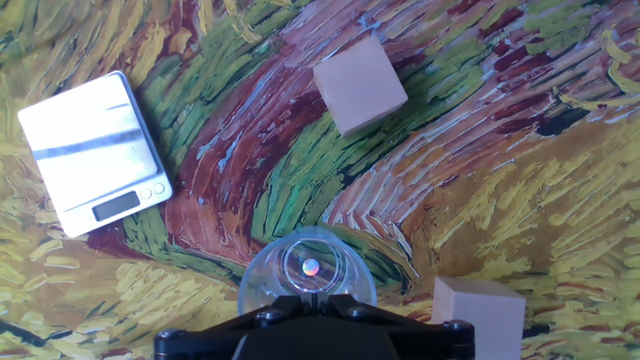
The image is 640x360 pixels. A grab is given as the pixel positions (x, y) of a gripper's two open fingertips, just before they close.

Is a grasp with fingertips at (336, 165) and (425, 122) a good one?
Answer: No

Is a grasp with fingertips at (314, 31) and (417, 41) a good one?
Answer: No

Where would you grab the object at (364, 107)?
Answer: [[316, 111], [398, 69]]

